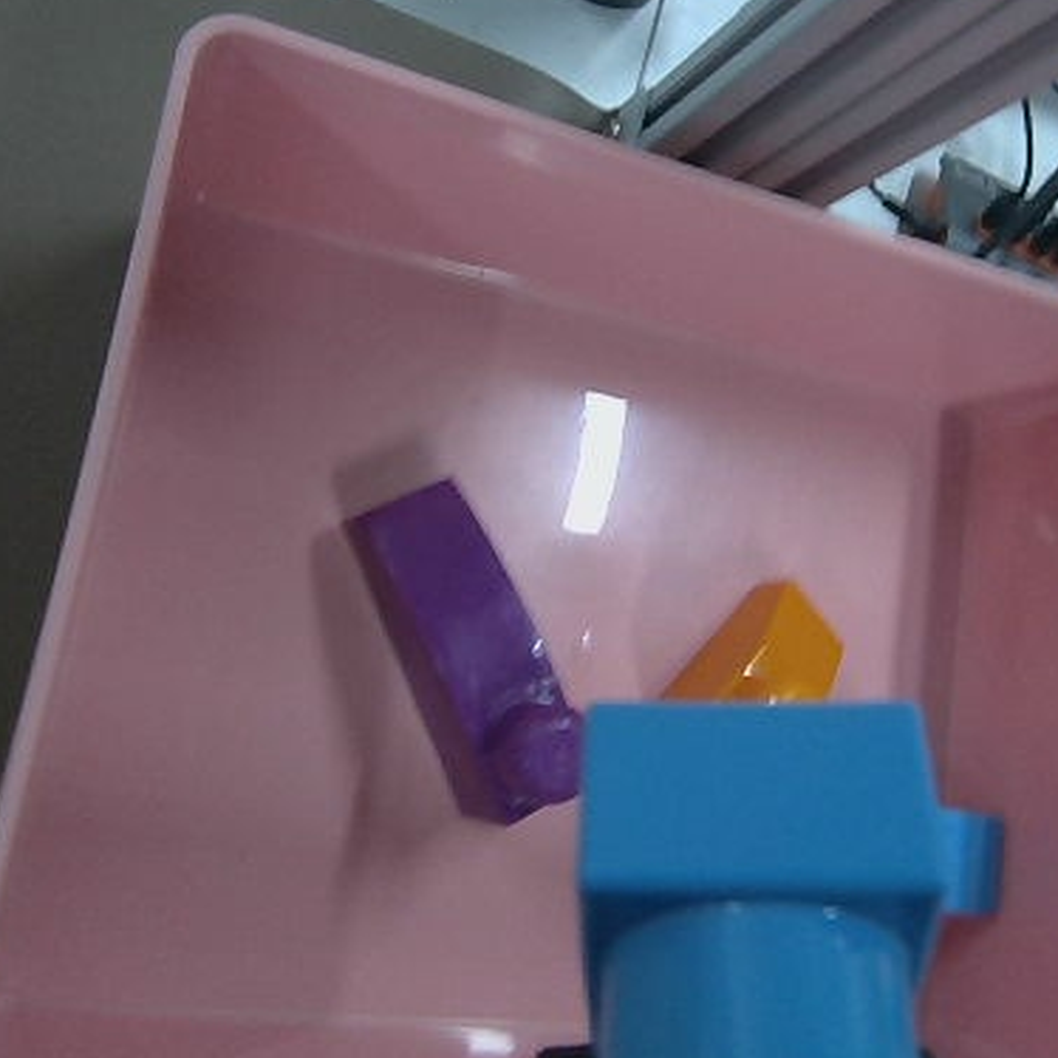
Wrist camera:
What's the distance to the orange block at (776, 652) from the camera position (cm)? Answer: 41.9 centimeters
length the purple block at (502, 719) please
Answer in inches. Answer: 3.7 inches
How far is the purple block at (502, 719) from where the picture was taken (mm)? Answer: 359 millimeters
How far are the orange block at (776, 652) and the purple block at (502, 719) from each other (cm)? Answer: 10.1 centimeters
